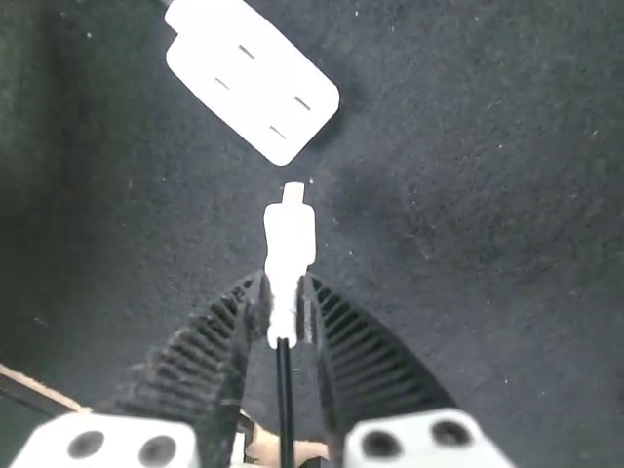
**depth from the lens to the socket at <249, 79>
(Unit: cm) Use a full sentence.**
The picture puts the socket at <249, 79> at a depth of 13.2 cm.

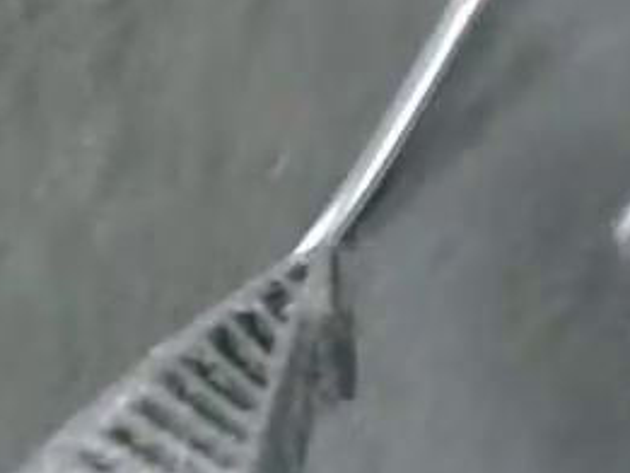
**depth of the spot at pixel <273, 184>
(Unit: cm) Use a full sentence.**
The picture puts the spot at pixel <273, 184> at a depth of 16.0 cm.

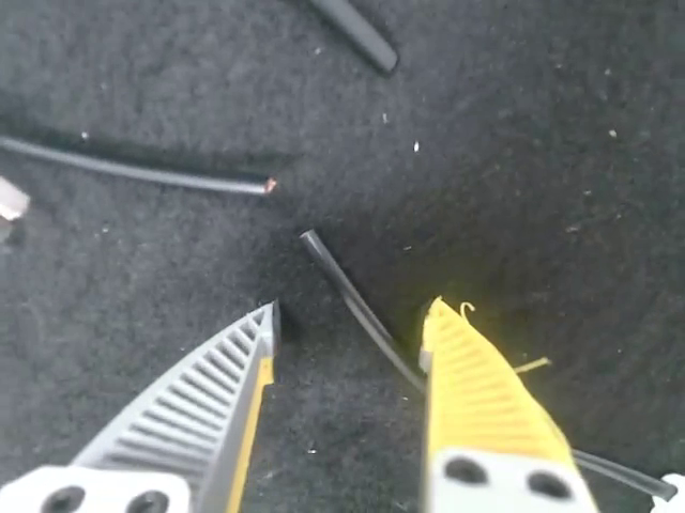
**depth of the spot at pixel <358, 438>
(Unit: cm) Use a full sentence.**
The picture puts the spot at pixel <358, 438> at a depth of 12.8 cm.

